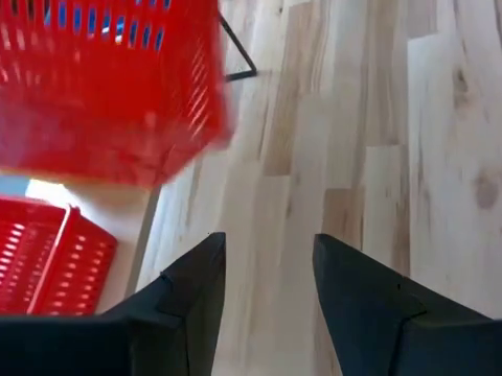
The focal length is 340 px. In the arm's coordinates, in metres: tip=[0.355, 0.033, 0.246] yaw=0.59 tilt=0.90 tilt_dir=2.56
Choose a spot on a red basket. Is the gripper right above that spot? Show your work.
Red basket: pixel (25, 261)
Spot straight below the gripper: (377, 320)
Gap right in the picture ~ -0.311 m
Gap up in the picture ~ 0.055 m
Picture right, in the arm's axes = (cos(yaw), sin(yaw)) = (cos(0.59), sin(0.59)) = (0.831, 0.556)
Picture up, in the arm's axes = (-sin(yaw), cos(yaw)) = (-0.556, 0.831)
Move = gap right * picture right + gap up * picture up = -0.311 * (0.831, 0.556) + 0.055 * (-0.556, 0.831) = (-0.289, -0.127) m
Goal = tip + move = (0.355, 0.033) + (-0.289, -0.127) = (0.066, -0.094) m
Distance to move = sqrt((-0.289)**2 + (-0.127)**2) = 0.316 m
Lined up (within 0.02 m)? 0.316 >= 0.02, so no
